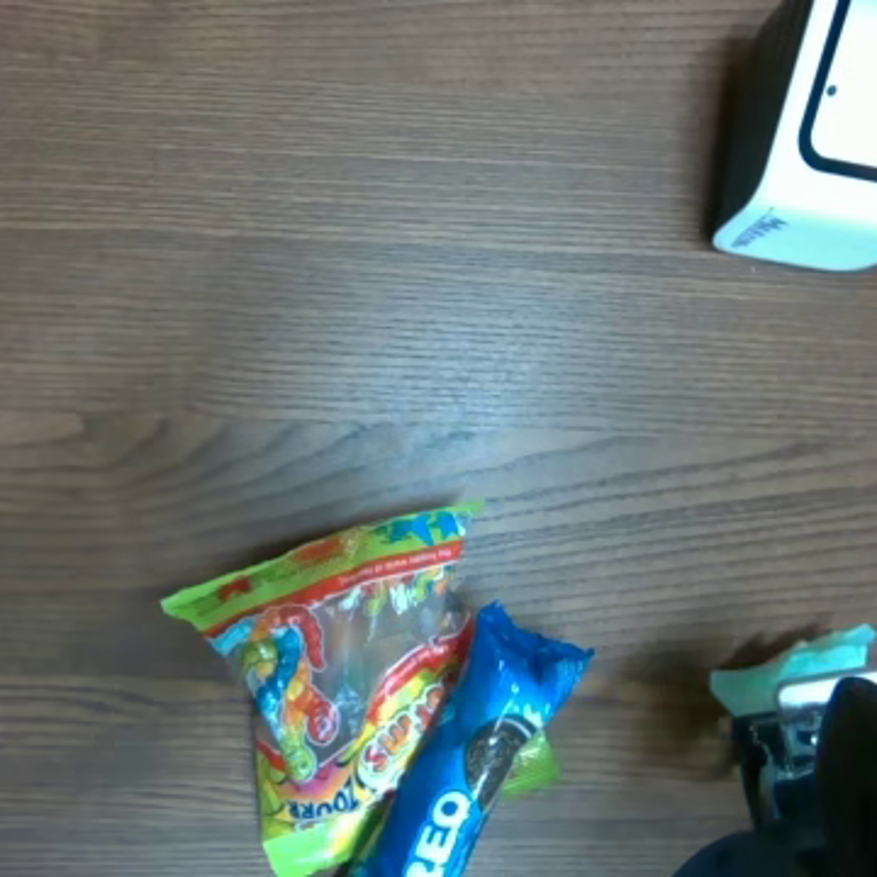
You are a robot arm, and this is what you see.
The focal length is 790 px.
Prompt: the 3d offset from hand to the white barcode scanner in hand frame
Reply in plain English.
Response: Move 20.7 centimetres to the right, 6.8 centimetres up and 30.5 centimetres forward.

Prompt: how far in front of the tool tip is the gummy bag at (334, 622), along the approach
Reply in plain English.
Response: Estimated 19.1 centimetres.

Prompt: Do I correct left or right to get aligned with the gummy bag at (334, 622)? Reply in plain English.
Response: Looks like left.

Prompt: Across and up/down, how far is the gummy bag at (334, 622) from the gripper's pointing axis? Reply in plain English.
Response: Aligning the claw with the gummy bag at (334, 622) in the end effector's frame takes 2.3 centimetres to the left and 14.0 centimetres down.

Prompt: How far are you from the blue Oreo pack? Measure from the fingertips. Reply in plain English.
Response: The gap is 26.1 centimetres.

